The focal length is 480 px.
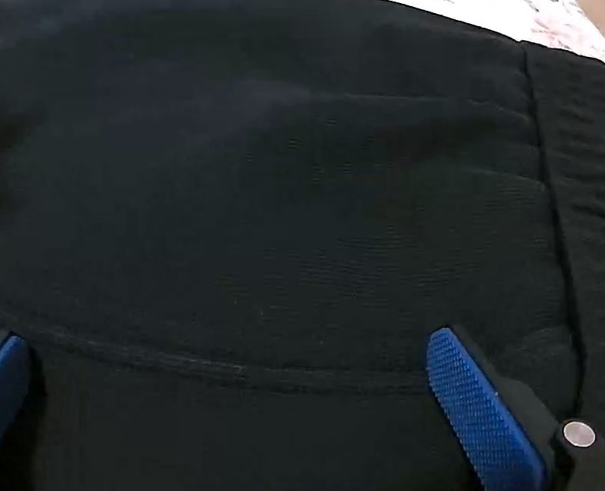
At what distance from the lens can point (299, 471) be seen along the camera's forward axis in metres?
0.097

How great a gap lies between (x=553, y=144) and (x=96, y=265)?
15.5 centimetres

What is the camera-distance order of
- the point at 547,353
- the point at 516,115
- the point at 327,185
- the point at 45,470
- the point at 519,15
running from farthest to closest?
the point at 519,15 → the point at 516,115 → the point at 327,185 → the point at 547,353 → the point at 45,470

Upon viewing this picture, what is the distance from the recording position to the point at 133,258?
4.75 inches

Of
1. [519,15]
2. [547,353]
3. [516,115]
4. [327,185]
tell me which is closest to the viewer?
[547,353]

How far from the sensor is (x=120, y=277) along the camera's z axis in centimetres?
11.7

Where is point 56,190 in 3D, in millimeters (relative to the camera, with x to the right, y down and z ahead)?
(-75, -16, 132)

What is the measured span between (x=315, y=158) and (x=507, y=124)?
74 millimetres

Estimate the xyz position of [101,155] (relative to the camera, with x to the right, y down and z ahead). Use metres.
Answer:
(-0.065, -0.029, 0.142)

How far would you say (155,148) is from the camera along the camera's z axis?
143 mm

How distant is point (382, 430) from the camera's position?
10.4 cm

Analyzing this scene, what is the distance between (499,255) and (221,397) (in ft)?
0.278

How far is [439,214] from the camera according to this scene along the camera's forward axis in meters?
0.134

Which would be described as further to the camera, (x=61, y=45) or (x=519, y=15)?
(x=519, y=15)

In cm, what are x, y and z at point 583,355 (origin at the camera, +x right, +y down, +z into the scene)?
(7.7, 3.1, 10.9)

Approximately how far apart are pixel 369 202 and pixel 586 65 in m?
0.135

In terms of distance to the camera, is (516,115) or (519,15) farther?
(519,15)

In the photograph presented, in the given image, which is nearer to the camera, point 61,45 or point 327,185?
point 327,185

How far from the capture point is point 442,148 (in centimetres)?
14.7

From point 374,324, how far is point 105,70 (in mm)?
143

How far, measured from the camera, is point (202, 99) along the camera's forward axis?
0.537 feet

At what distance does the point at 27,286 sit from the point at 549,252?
15.0 centimetres

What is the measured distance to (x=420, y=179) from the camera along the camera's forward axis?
0.461 ft
